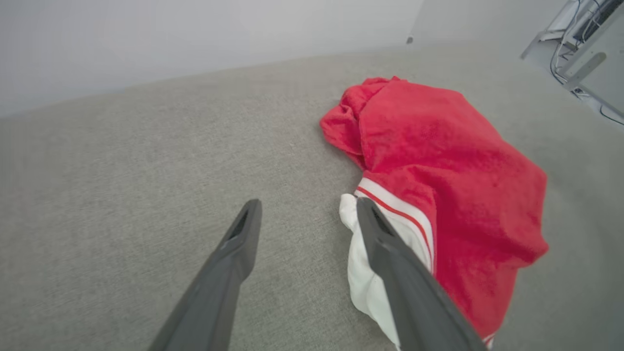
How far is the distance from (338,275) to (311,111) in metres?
0.19

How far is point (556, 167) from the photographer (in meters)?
0.31

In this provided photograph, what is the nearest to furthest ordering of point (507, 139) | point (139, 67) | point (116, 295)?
point (116, 295) < point (507, 139) < point (139, 67)

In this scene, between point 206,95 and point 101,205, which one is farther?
point 206,95

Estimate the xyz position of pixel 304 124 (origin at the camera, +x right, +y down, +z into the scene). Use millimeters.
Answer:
(-7, -52, 282)

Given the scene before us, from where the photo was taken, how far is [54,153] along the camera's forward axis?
22.6 cm

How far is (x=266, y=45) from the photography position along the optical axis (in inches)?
20.10

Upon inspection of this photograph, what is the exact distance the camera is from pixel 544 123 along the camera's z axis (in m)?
0.37

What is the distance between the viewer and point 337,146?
24.7 cm

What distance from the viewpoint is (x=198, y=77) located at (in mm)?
325

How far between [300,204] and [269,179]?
0.128 feet

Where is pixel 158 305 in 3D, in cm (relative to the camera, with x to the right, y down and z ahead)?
(-10.7, 9.7, 16.3)

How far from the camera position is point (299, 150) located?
25.6 cm

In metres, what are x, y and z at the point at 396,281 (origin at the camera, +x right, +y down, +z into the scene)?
(0.025, 0.033, 0.068)

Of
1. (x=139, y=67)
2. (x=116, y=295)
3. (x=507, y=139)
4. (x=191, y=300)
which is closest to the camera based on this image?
(x=191, y=300)

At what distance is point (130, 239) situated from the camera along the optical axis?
0.607 ft

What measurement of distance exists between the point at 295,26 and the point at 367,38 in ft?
0.76

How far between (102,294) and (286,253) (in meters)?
0.13

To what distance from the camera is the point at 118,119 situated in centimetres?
26.2

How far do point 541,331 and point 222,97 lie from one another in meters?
0.41

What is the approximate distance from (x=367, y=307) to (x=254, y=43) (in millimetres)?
510

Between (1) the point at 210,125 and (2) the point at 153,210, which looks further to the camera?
(1) the point at 210,125

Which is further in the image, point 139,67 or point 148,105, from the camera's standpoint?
point 139,67
